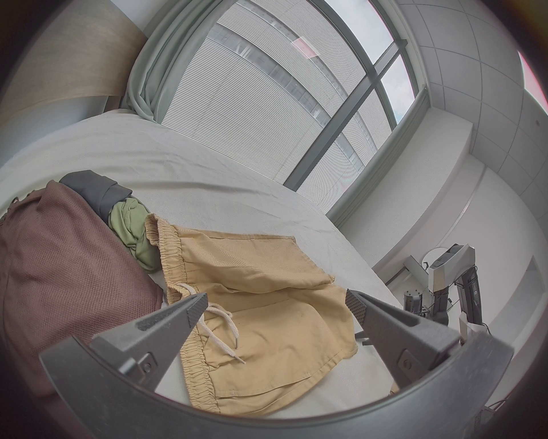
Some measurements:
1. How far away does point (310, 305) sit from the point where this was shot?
31.3 cm.
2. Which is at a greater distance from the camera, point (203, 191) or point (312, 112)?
Point (312, 112).
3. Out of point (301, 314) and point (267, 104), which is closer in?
Point (301, 314).
